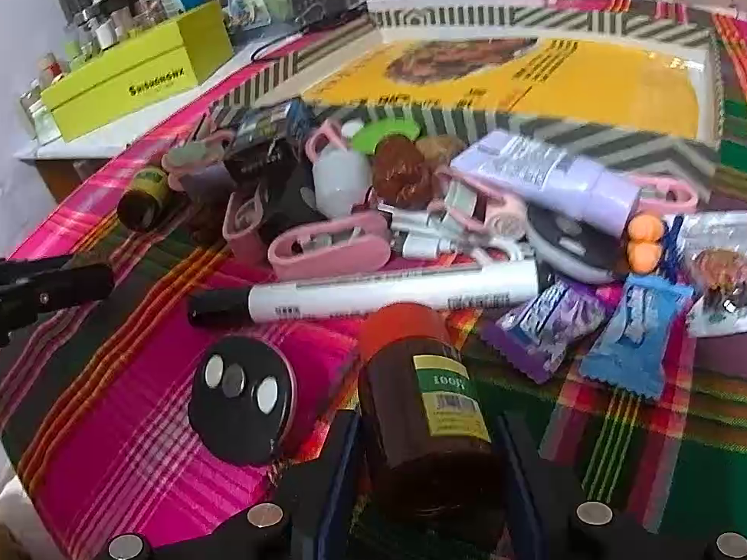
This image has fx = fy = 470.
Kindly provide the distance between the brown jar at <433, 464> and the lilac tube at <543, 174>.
approx. 11.1 cm

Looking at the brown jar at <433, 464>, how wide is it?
approx. 2.7 cm

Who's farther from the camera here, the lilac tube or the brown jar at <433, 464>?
the lilac tube

